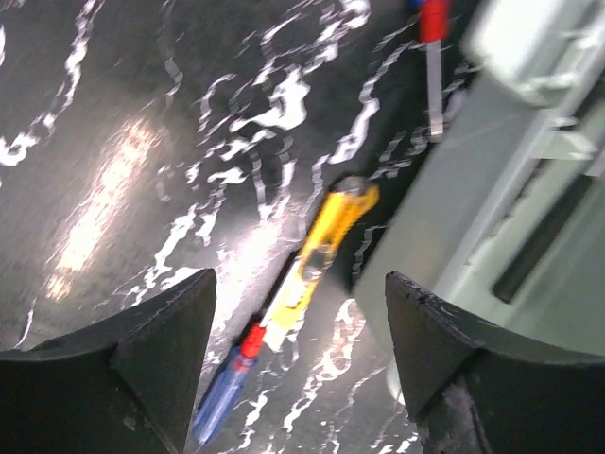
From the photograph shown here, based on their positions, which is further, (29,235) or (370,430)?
(370,430)

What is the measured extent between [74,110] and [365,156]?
0.637ft

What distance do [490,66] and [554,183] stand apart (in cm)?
19.1

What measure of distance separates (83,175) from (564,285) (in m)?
0.402

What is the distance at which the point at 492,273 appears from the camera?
0.326 meters

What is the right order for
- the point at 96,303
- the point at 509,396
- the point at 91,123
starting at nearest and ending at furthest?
the point at 509,396 < the point at 91,123 < the point at 96,303

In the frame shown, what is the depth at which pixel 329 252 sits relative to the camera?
276 mm

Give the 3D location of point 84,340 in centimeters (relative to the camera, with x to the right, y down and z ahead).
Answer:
(-4.6, 2.3, 7.7)

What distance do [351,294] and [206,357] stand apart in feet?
0.406

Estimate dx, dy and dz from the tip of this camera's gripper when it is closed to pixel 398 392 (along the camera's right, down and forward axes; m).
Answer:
(0.053, 0.068, 0.048)

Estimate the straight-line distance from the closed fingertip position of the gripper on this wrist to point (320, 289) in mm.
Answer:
147

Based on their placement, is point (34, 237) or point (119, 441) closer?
point (119, 441)

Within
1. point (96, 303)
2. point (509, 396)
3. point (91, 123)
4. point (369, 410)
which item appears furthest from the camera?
point (369, 410)

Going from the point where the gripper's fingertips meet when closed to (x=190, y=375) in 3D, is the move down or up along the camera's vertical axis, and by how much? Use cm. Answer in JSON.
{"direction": "down", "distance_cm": 2.7}

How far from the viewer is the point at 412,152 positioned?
283 mm

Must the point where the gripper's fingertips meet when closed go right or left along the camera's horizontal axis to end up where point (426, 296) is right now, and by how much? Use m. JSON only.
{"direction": "right", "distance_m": 0.039}

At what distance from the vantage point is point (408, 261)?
232mm

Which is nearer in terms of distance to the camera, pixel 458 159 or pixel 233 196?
pixel 458 159

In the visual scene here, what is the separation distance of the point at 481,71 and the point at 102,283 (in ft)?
1.044

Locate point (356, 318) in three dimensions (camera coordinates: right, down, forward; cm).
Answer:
(4.4, 7.3, 30.7)

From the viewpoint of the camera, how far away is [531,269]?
1.036 feet

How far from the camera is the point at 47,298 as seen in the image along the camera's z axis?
24.5cm

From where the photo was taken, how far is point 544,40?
17.9cm

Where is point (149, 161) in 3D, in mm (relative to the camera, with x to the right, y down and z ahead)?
(-101, -45, 240)

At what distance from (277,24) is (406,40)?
0.094m

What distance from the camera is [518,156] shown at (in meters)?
0.181

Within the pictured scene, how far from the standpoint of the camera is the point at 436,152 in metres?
0.266
